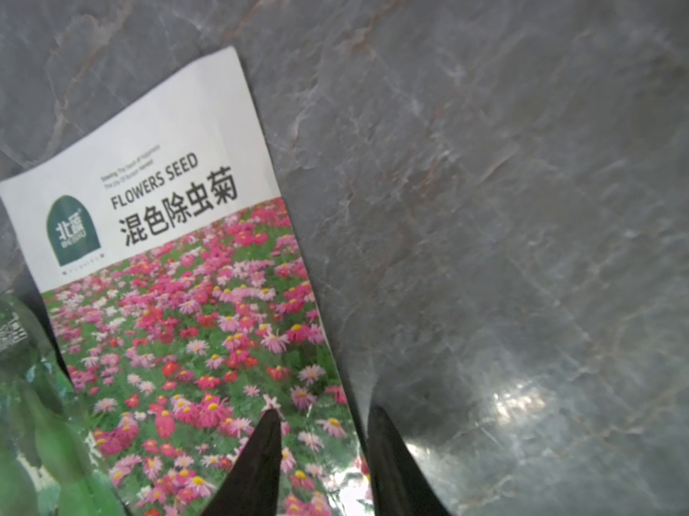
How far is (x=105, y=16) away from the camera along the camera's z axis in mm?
92

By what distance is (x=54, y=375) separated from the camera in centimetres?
11.9

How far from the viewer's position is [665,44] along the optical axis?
0.071m

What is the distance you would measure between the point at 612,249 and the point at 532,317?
25 mm

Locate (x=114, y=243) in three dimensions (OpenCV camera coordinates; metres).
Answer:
(-0.088, -0.005, 0.104)

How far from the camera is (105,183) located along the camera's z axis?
101 mm

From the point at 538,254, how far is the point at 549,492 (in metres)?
0.068

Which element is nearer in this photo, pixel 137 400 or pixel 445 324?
pixel 445 324

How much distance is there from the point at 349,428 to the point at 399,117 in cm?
9.4

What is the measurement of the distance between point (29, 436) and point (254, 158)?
16.6 centimetres

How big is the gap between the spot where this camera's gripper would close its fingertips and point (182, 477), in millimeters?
73

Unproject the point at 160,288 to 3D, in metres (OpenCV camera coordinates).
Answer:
(-0.069, 0.011, 0.104)

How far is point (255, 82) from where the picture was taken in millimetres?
87

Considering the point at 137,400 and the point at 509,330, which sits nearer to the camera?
the point at 509,330

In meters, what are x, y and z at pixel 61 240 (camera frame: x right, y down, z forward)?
(-0.115, -0.007, 0.110)

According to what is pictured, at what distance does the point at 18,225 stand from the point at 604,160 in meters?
0.205

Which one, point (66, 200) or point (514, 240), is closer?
point (514, 240)

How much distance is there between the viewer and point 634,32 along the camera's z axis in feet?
0.234

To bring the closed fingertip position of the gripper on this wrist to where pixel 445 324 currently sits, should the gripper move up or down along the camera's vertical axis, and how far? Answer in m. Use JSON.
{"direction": "up", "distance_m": 0.032}

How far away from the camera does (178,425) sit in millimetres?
112

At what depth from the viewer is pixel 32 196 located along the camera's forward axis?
0.108 meters

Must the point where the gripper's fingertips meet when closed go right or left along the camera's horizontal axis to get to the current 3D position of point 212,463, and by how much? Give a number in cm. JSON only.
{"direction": "left", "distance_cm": 4.7}

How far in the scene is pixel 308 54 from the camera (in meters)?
0.083

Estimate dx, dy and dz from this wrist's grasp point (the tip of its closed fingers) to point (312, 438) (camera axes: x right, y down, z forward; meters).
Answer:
(-0.006, 0.010, 0.008)
